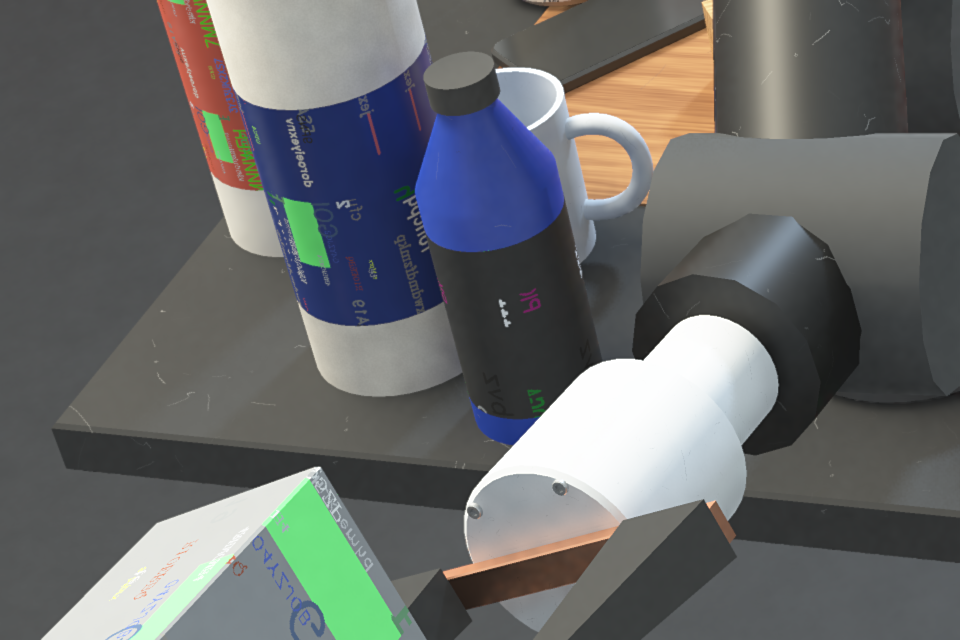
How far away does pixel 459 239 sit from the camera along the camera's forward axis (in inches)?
46.85

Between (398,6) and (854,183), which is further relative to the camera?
(398,6)

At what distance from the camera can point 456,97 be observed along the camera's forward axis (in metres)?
1.166

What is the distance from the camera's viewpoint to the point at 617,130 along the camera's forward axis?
1323 millimetres

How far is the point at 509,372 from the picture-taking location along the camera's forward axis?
4.019 feet

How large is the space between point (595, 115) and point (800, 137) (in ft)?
1.291

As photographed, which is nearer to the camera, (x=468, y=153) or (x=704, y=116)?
(x=468, y=153)

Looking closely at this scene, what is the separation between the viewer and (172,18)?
136.2 centimetres

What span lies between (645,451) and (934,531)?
372 millimetres

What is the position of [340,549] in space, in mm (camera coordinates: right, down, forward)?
(-35, 58, 721)

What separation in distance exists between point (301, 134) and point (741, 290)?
38.5cm

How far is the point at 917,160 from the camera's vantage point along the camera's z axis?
2.984 ft

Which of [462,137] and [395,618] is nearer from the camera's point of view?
[395,618]

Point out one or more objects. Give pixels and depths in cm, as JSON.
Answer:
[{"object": "bottle", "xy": [501, 251], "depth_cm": 119.0}]

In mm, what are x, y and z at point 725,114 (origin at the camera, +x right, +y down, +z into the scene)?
(84, -70, 966)

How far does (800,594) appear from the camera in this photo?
2563mm

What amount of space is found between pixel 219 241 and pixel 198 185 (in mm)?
1974

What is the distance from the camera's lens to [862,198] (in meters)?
0.906
